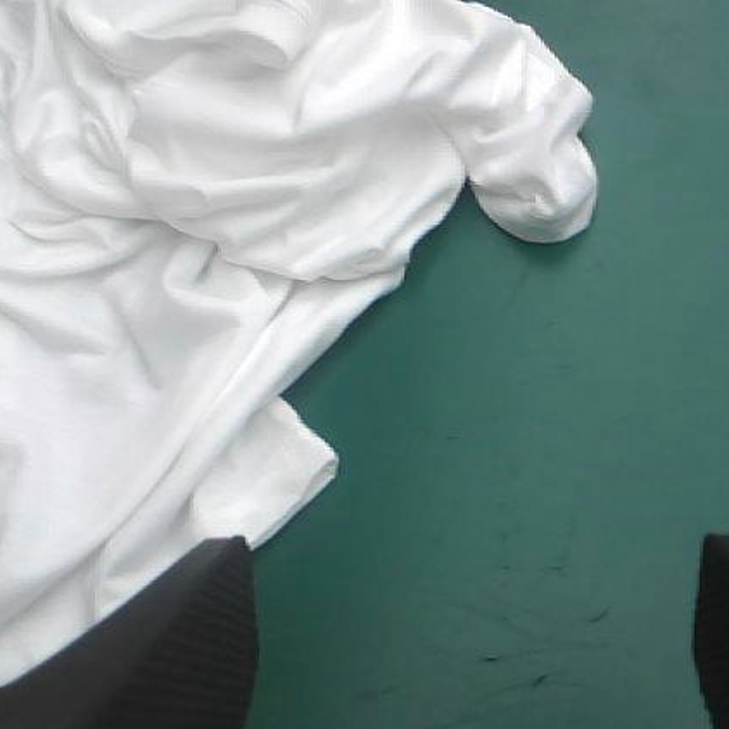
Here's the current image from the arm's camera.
move to the cloth located at x=171, y=189 in tool frame: 13 cm to the left / 2 cm up / 27 cm forward
move to the sleeve located at x=508, y=106 in tool frame: 2 cm to the right / 5 cm up / 31 cm forward
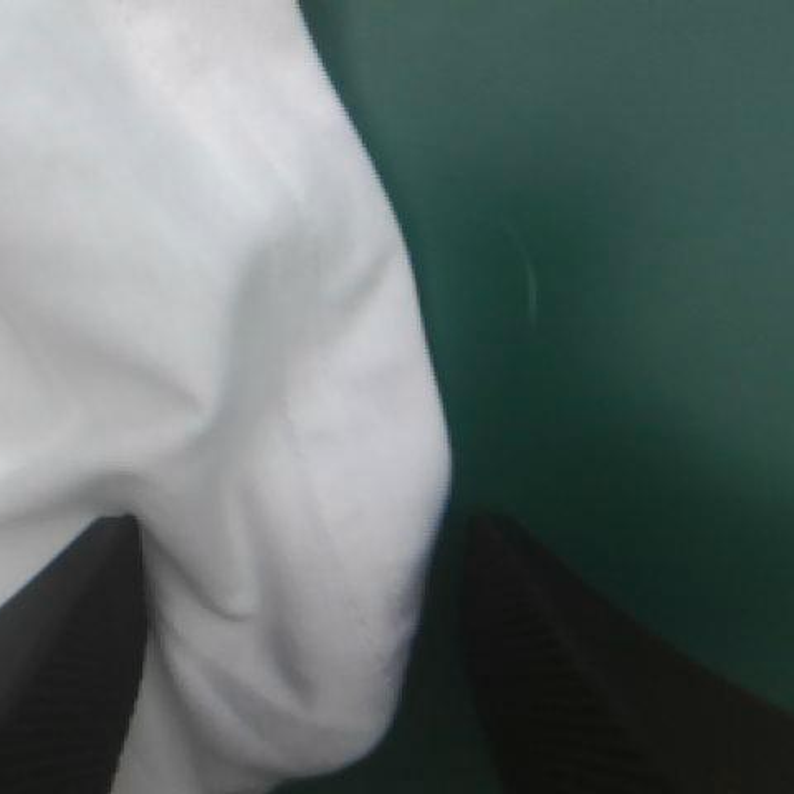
move to the cloth located at x=86, y=273 in tool frame: 3 cm to the left / 5 cm up / 0 cm back
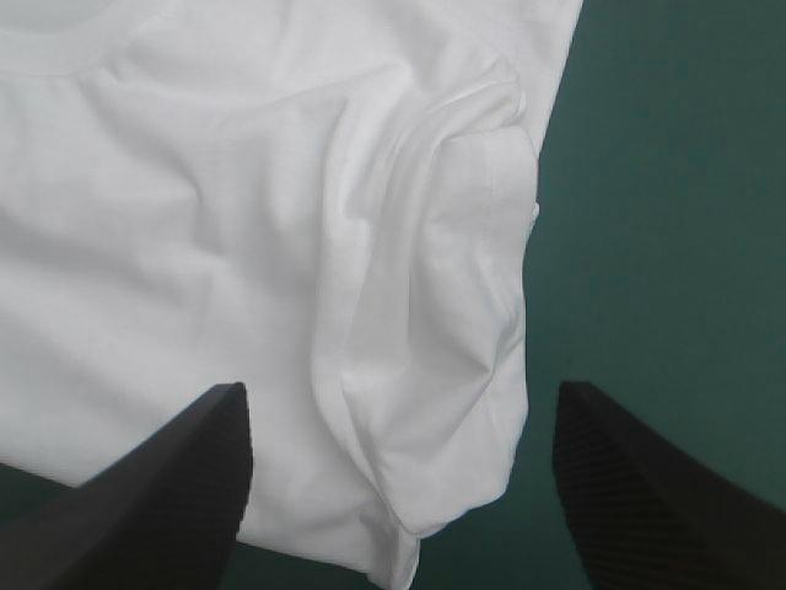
move to the T-shirt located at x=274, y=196 in tool frame: 6 cm to the left / 1 cm up / 17 cm forward
